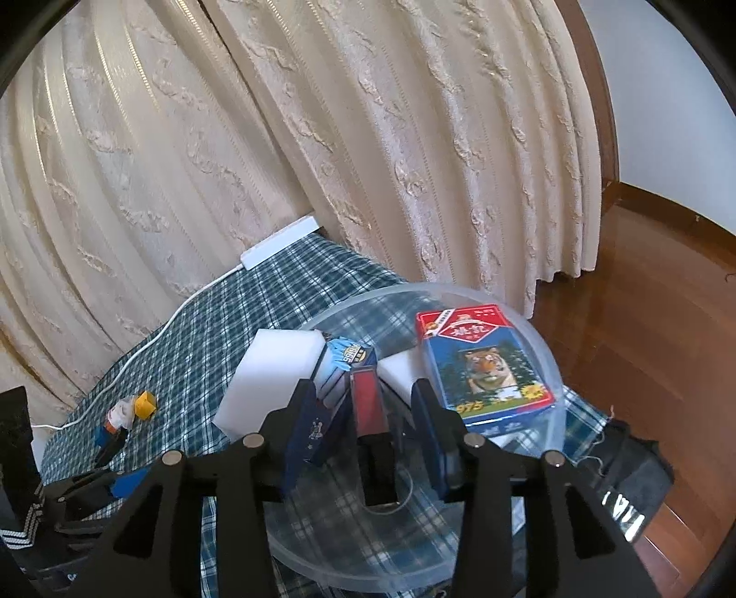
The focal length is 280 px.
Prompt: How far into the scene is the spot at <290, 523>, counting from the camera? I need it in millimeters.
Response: 149 mm

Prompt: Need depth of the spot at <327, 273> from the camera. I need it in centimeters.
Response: 39 cm

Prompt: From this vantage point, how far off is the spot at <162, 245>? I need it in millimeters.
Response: 449 mm

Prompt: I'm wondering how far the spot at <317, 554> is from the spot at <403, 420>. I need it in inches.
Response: 4 in

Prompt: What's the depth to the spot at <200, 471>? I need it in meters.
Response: 0.07 m

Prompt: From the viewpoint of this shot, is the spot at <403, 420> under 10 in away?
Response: yes

